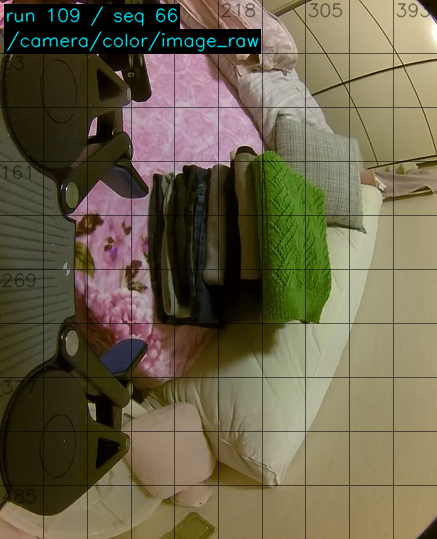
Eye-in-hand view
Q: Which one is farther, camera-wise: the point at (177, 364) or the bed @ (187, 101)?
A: the bed @ (187, 101)
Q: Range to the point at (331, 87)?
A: ~1540 millimetres
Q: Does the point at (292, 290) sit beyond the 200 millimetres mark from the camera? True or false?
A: true
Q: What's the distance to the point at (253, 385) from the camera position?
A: ~491 millimetres
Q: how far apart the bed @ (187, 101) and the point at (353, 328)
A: ~938 millimetres
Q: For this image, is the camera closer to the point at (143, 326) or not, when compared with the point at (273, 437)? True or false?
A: false
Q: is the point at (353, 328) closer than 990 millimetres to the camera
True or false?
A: true
